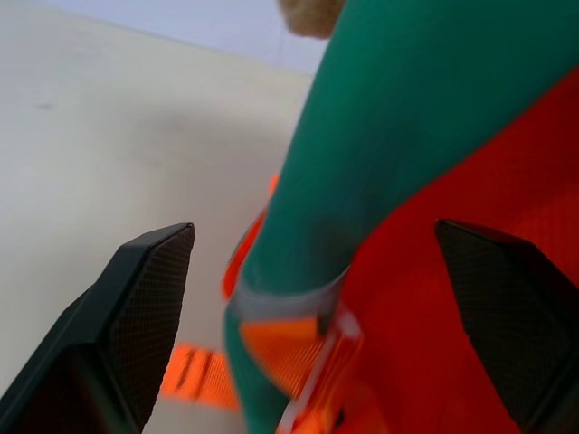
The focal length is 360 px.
measured depth of point (x=490, y=355): 7.7 centimetres
closer: point (x=118, y=288) or point (x=310, y=327): point (x=118, y=288)
nearer of point (x=539, y=328) and point (x=284, y=372): point (x=539, y=328)
